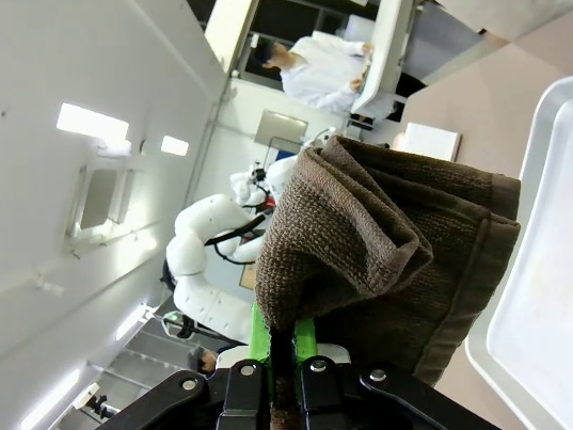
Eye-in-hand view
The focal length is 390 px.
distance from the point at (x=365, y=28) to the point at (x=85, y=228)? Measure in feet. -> 11.5
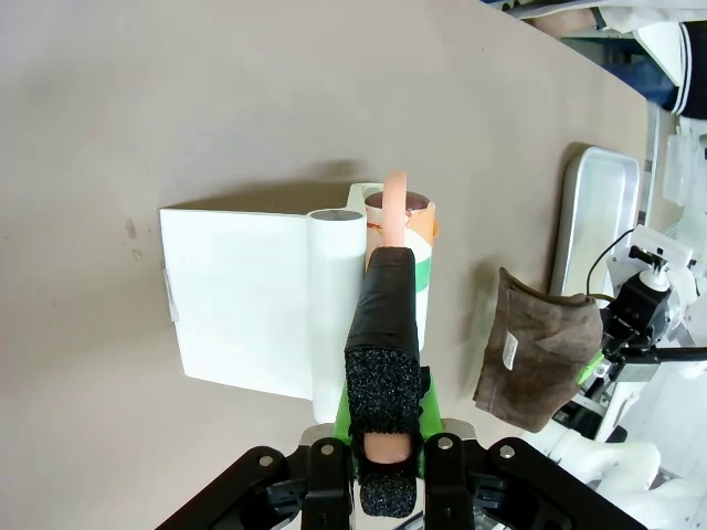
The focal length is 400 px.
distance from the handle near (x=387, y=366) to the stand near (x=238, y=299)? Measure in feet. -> 0.4
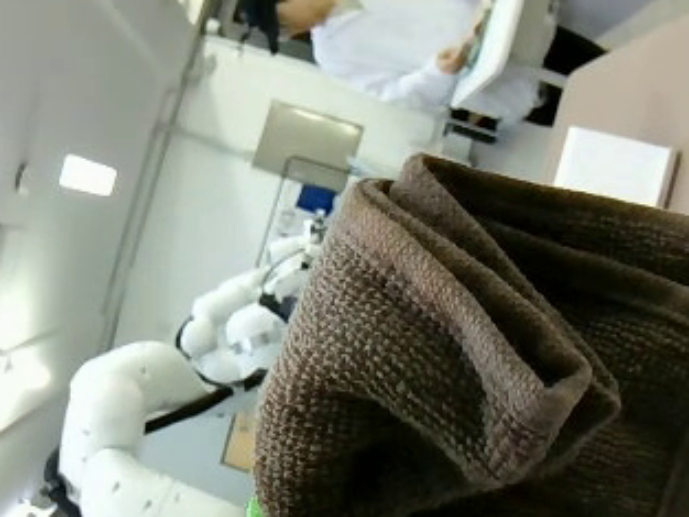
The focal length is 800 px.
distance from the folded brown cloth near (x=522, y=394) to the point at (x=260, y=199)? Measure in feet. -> 19.5
